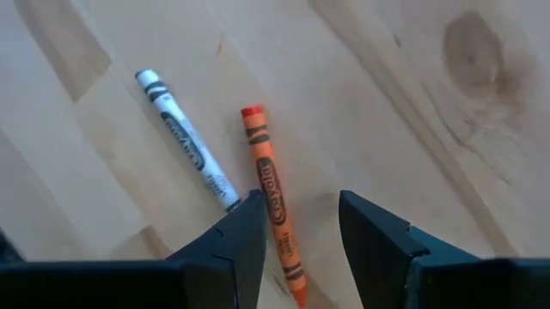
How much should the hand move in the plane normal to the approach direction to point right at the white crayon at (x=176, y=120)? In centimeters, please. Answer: left by 5.5 cm; up by 2.7 cm
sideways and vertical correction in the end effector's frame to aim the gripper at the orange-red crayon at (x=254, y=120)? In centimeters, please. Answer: left by 2.1 cm; up by 2.9 cm
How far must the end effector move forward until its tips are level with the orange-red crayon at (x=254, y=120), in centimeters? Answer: around 1.3 cm
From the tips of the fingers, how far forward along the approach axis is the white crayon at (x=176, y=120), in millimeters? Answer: around 20 mm
